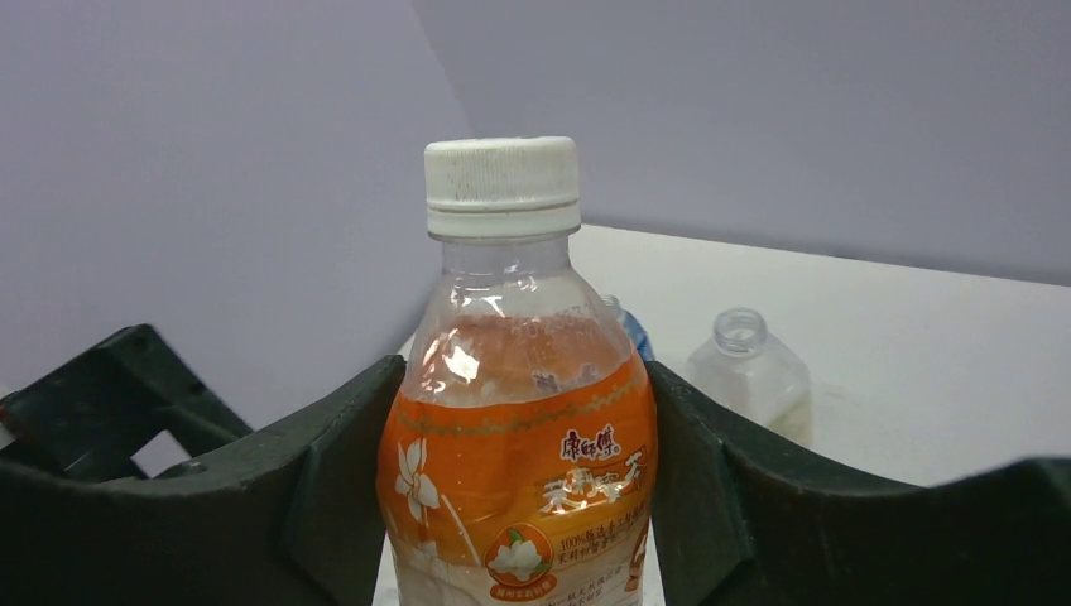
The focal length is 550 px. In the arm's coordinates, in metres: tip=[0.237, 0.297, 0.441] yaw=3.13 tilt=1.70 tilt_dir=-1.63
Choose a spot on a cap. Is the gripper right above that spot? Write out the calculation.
Cap: at (503, 192)
Spot straight below the gripper: below the picture
Offset right in the picture: about 0.019 m
Offset up in the picture: about -0.010 m (as if seen from straight overhead; perspective puts the point's pixel above the landing spot)
Picture right, in the arm's axes = (cos(yaw), sin(yaw)) = (cos(3.13), sin(3.13)) = (-1.000, 0.012)
Picture up, in the arm's axes = (-sin(yaw), cos(yaw)) = (-0.012, -1.000)
Move = offset right * picture right + offset up * picture up = 0.019 * (-1.000, 0.012) + (-0.010) * (-0.012, -1.000) = (-0.019, 0.010) m
Target = tip + move = (0.237, 0.297) + (-0.019, 0.010) = (0.218, 0.307) m
Distance to move = sqrt((-0.019)^2 + 0.010^2) = 0.021 m
Lined up (within 0.02 m)? 0.021 >= 0.02, so no
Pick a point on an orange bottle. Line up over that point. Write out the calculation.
Orange bottle: at (518, 447)
Spot straight below the gripper: below the picture
Offset right in the picture: about 0.011 m
Offset up in the picture: about -0.044 m (as if seen from straight overhead; perspective puts the point's pixel above the landing spot)
Picture right, in the arm's axes = (cos(yaw), sin(yaw)) = (cos(3.13), sin(3.13)) = (-1.000, 0.012)
Picture up, in the arm's axes = (-sin(yaw), cos(yaw)) = (-0.012, -1.000)
Move = offset right * picture right + offset up * picture up = 0.011 * (-1.000, 0.012) + (-0.044) * (-0.012, -1.000) = (-0.010, 0.044) m
Target = tip + move = (0.237, 0.297) + (-0.010, 0.044) = (0.227, 0.341) m
Distance to move = sqrt((-0.010)^2 + 0.044^2) = 0.045 m
Lined up before moving (within 0.02 m)? 0.045 >= 0.02, so no
